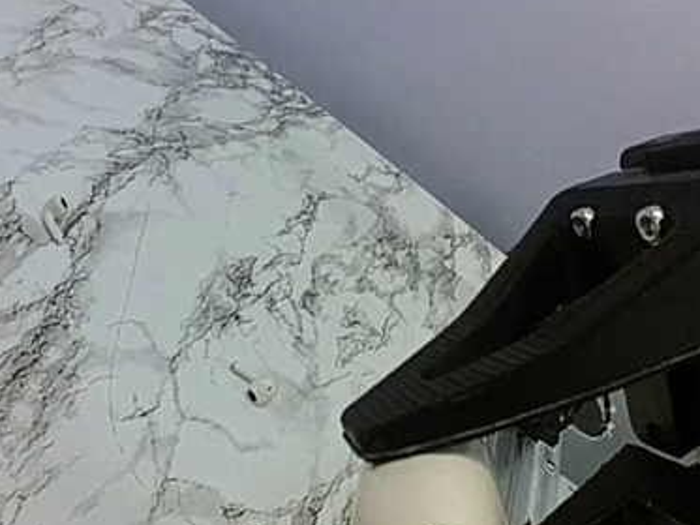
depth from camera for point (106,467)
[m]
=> roughly 0.284m
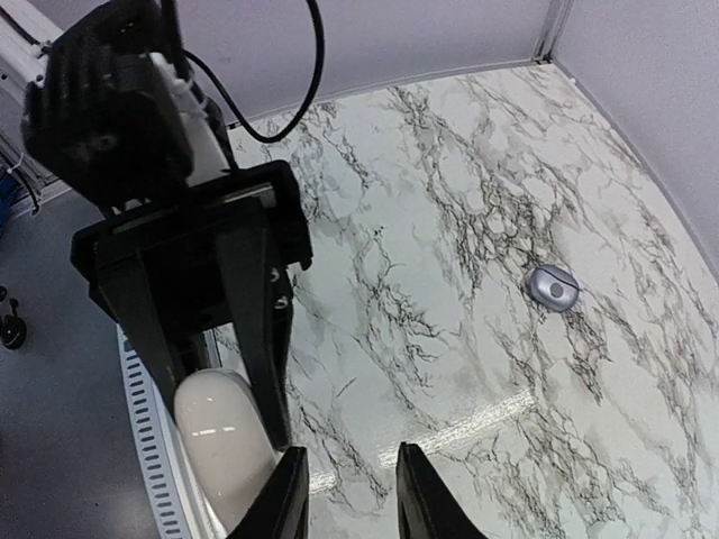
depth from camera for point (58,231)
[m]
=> roughly 0.483m
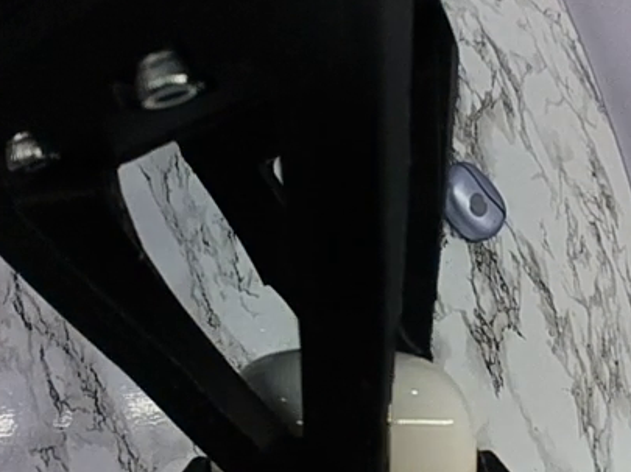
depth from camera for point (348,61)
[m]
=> roughly 0.043m
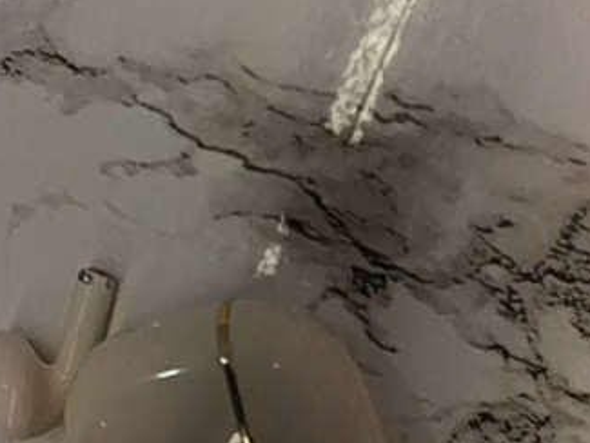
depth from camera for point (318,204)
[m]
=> roughly 0.095m
